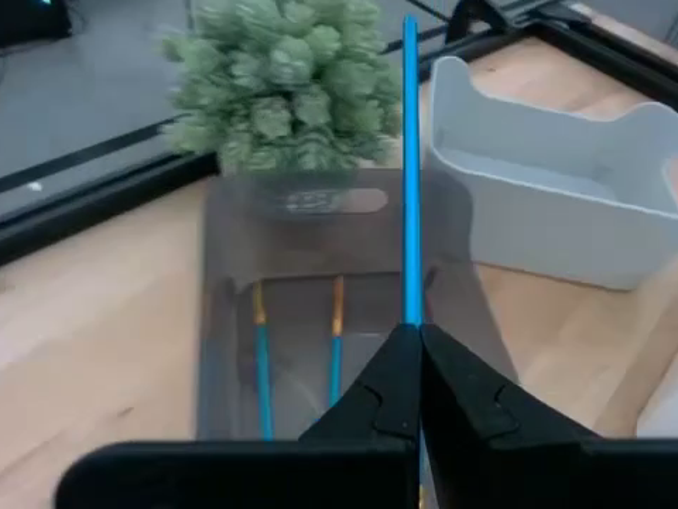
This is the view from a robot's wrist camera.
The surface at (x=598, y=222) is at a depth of 27 centimetres.
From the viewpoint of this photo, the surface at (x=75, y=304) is 27 centimetres away.
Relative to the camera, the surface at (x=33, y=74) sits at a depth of 177 centimetres.
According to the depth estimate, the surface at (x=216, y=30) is 24 centimetres from the camera.
